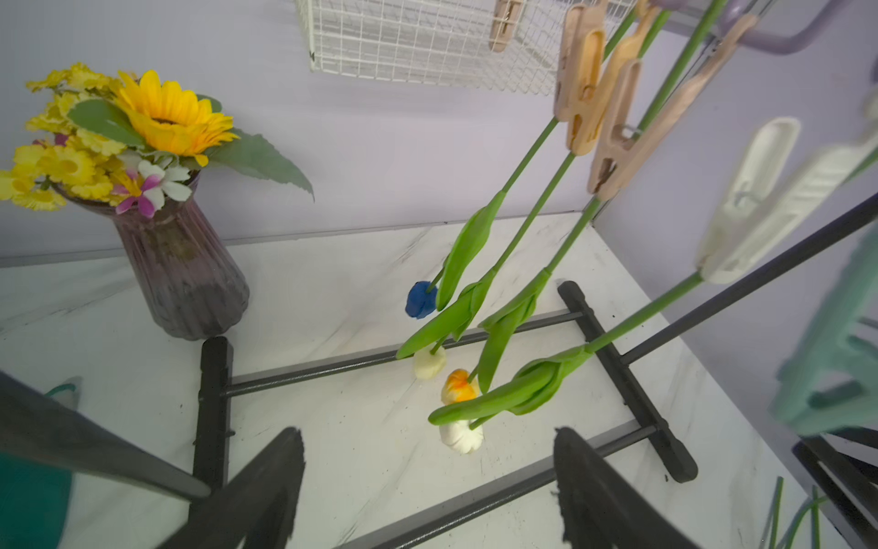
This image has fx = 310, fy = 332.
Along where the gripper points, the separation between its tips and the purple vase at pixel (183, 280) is 22.2 centimetres.
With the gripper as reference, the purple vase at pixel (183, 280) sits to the left.
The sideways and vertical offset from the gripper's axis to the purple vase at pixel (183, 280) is 26.1 centimetres to the left and 6.6 centimetres down.
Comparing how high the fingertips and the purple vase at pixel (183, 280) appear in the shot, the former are lower.
